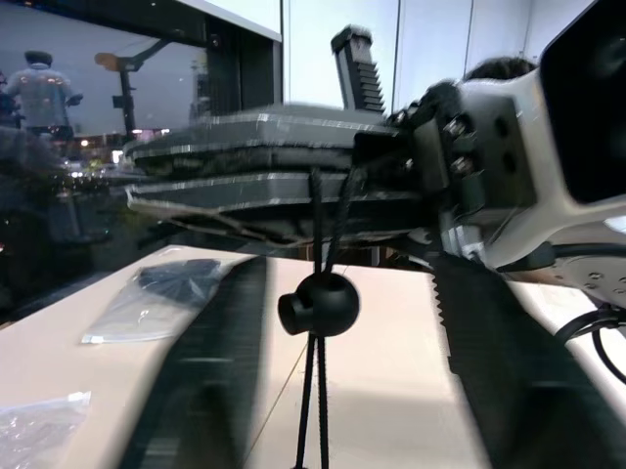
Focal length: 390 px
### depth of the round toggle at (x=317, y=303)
Roughly 9.7 cm from the viewpoint.

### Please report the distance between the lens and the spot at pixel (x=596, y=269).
It's about 18.8 cm away.

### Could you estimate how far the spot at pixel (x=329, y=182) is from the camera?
Depth: 9.8 cm.

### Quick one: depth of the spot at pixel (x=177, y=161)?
It's roughly 8.8 cm from the lens.

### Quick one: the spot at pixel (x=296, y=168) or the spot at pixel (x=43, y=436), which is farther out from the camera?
My answer is the spot at pixel (x=43, y=436).

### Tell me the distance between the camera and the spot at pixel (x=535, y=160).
Around 11.0 cm.

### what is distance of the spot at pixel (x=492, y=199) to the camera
10.5 cm.

